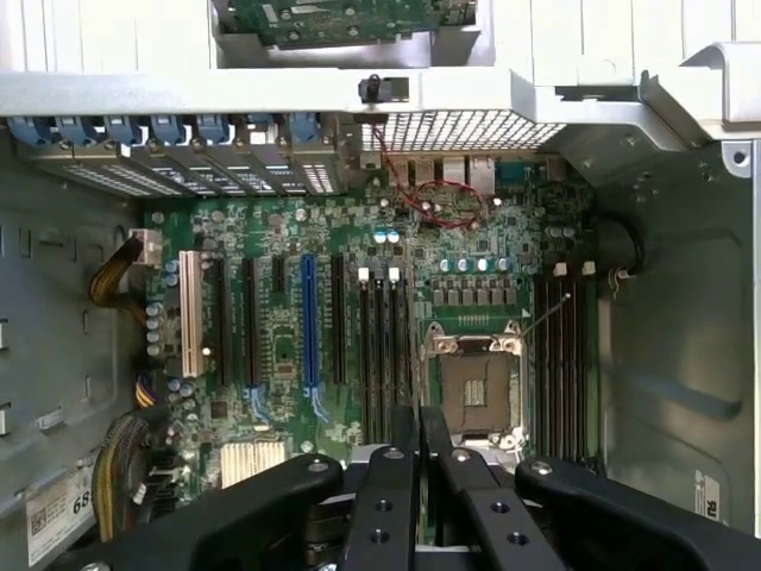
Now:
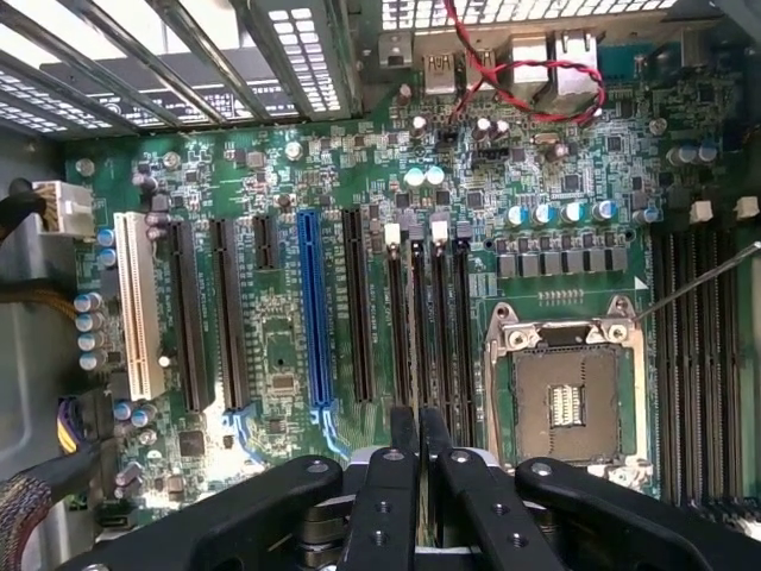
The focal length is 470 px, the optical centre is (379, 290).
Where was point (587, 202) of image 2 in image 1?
[493, 258]
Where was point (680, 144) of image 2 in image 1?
[553, 224]
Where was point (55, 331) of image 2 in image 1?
[129, 328]
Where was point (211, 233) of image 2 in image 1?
[242, 267]
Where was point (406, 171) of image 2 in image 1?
[374, 232]
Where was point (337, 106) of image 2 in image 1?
[330, 189]
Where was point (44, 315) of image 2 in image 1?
[125, 317]
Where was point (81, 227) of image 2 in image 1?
[155, 259]
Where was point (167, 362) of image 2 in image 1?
[208, 352]
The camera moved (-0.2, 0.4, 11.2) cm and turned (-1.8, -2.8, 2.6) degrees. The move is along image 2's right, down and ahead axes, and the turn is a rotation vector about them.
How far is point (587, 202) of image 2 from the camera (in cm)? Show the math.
Match in image 1: (493, 258)
Lens distortion: small
Without the rotation = (493, 258) rotated by (1.8, 2.8, -2.6) degrees = (516, 237)
Disparity in x = 516 − 587 = -71 px
Pixels from centre = 516 − 379 = 137 px
Depth = (focal length × move right − pixels from centre × move ahead) ÷ disparity = (470 × (-0.2) − 137 × 11.2) ÷ (-71) = (-94 − 1534.4) ÷ (-71) = -1628.4 ÷ (-71) = 22.9 cm
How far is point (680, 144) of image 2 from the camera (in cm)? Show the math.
Match in image 1: (553, 224)
Lens distortion: small
Without the rotation = (553, 224) rotated by (1.8, 2.8, -2.6) degrees = (577, 199)
Disparity in x = 577 − 680 = -103 px
Pixels from centre = 577 − 379 = 198 px
Depth = (focal length × move right − pixels from centre × move ahead) ÷ disparity = (470 × (-0.2) − 198 × 11.2) ÷ (-103) = (-94 − 2217.6) ÷ (-103) = -2311.6 ÷ (-103) = 22.4 cm
